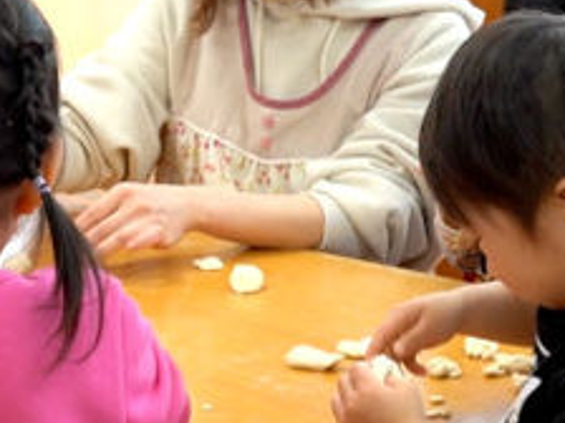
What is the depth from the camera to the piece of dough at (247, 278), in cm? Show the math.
Edge pixels: (228, 278), (266, 278)
Real size parallel to the image plane ≈ 4.2 cm
Size in the image = 266 - 228 = 38 px
Focal length ≈ 1350 px
Distance from the camera = focal length × real size / size in the image = 1350 × 4.2 / 38 = 149.2 cm
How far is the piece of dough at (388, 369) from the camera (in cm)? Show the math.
Edge pixels: (368, 359), (401, 377)
Real size parallel to the image plane ≈ 3.3 cm
Size in the image = √((401 - 368)² + (377 - 359)²) = 38 px
Distance from the camera = focal length × real size / size in the image = 1350 × 3.3 / 38 = 117.2 cm
